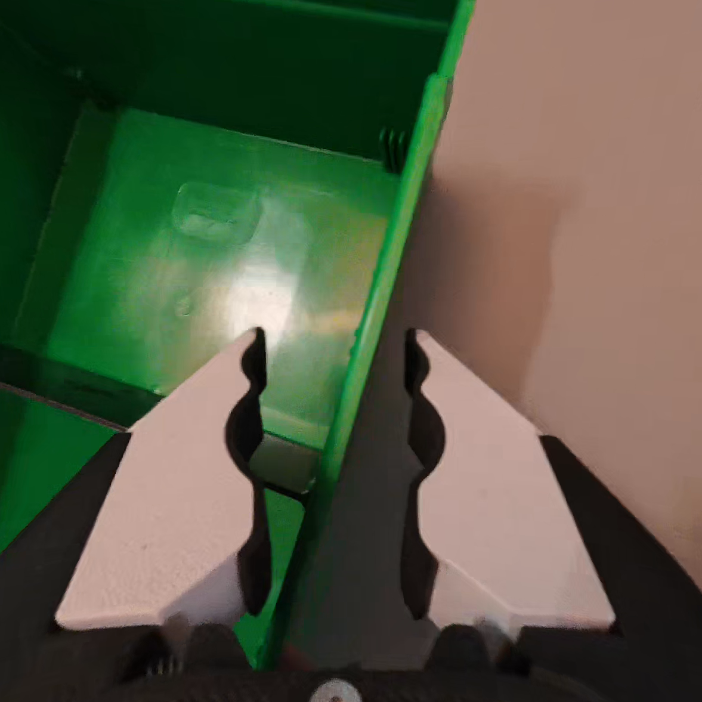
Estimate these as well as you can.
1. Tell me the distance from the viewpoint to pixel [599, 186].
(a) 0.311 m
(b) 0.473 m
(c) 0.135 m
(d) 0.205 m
d
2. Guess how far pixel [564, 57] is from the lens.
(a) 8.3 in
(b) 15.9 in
a
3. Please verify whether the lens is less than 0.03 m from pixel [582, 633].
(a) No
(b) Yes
a
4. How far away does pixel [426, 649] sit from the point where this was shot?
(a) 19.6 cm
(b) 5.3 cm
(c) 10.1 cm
a
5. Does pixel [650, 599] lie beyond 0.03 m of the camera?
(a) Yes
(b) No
a
